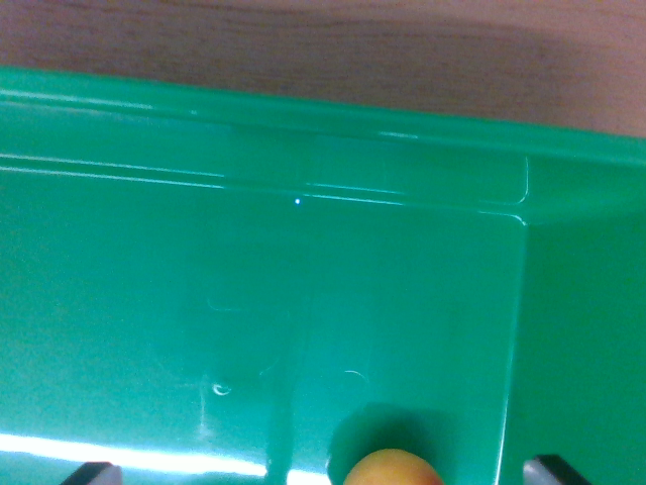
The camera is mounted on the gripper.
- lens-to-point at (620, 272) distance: 0.296 m
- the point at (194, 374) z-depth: 0.354 m
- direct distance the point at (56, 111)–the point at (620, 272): 0.256 m
